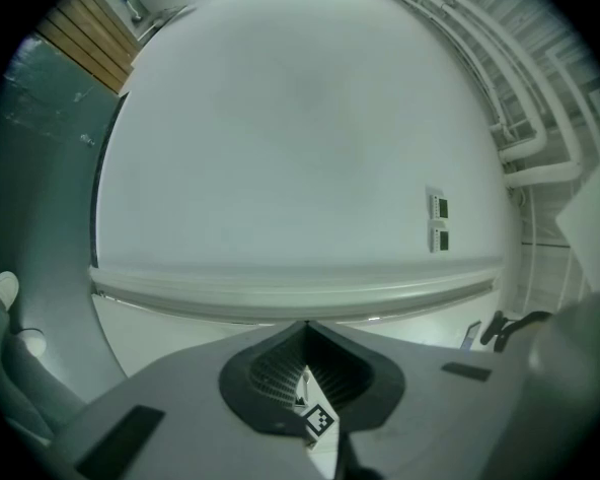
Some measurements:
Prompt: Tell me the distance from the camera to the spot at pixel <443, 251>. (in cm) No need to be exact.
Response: 41

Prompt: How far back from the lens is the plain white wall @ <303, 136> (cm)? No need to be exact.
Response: 38

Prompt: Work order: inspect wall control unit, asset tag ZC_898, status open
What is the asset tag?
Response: ZC_898

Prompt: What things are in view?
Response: Wall, pipes, two wall controls, shoes, gripper

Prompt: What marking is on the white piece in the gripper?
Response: A black-and-white square code marker

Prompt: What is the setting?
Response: Indoors, facing a plain wall

